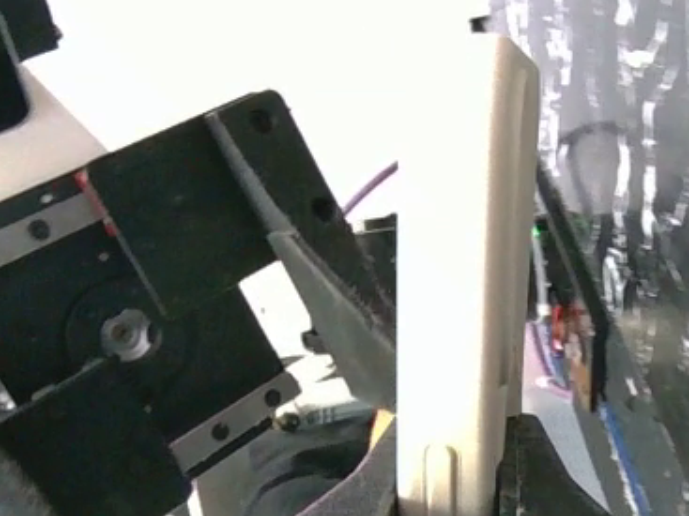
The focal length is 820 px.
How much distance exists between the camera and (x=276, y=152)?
25.5cm

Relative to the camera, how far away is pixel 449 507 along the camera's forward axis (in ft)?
0.309

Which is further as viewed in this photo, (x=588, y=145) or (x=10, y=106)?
(x=588, y=145)

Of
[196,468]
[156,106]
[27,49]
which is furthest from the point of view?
[156,106]

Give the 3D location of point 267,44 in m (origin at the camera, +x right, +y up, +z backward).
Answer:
(-0.061, 0.182, -0.746)

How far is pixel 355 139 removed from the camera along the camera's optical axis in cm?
79.5

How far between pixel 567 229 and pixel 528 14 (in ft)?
0.464

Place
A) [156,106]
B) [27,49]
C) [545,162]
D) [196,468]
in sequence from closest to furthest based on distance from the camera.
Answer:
[27,49] < [196,468] < [545,162] < [156,106]

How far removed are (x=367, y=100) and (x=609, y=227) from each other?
44.0cm

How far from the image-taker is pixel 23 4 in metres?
0.233

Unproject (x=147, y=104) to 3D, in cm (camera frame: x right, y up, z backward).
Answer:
(-16.7, 13.4, -78.2)

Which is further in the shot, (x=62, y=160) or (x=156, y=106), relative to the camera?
(x=156, y=106)

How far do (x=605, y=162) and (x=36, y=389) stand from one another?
9.52 inches

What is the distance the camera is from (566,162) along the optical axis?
1.451ft

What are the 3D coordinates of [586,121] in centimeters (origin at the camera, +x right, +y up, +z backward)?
(11.6, 6.6, -38.4)

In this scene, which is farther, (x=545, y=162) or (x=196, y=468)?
(x=545, y=162)

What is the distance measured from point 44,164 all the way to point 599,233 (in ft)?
0.796

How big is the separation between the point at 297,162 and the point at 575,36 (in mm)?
192

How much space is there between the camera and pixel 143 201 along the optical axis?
251 mm

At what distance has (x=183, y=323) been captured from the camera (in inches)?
10.60

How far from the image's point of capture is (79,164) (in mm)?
259

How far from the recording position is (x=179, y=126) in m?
0.259
